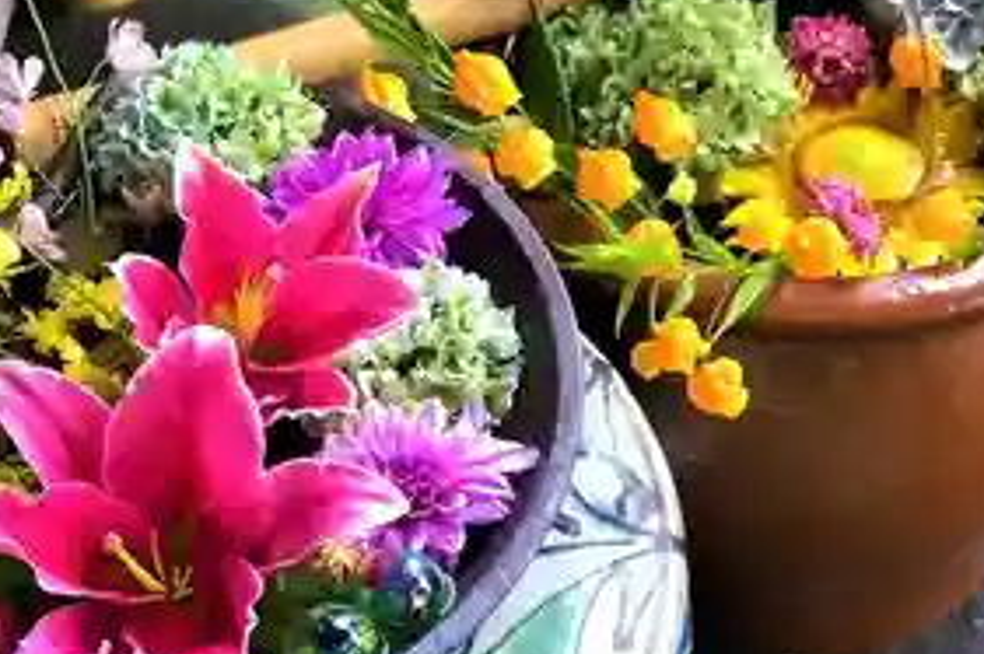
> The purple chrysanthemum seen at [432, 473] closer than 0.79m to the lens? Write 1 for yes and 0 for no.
0
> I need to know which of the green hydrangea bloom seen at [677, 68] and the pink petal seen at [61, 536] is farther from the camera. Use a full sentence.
Ranking the green hydrangea bloom seen at [677, 68] and the pink petal seen at [61, 536] by depth, the farther comes out as the green hydrangea bloom.
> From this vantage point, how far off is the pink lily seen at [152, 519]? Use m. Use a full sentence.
Along the camera's viewing axis, the pink lily seen at [152, 519] is 1.54m out.
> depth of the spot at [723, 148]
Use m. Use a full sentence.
In this image, the depth of the spot at [723, 148] is roughly 1.91m.
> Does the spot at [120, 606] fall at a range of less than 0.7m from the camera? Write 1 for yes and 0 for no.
0
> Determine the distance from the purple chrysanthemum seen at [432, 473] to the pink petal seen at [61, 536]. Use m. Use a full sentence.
The purple chrysanthemum seen at [432, 473] and the pink petal seen at [61, 536] sit about 0.17m from each other.
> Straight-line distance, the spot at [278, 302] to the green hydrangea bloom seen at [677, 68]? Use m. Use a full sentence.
The vector from the spot at [278, 302] to the green hydrangea bloom seen at [677, 68] has a length of 0.39m.
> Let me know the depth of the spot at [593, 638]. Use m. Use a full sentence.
The photo places the spot at [593, 638] at a depth of 1.69m.
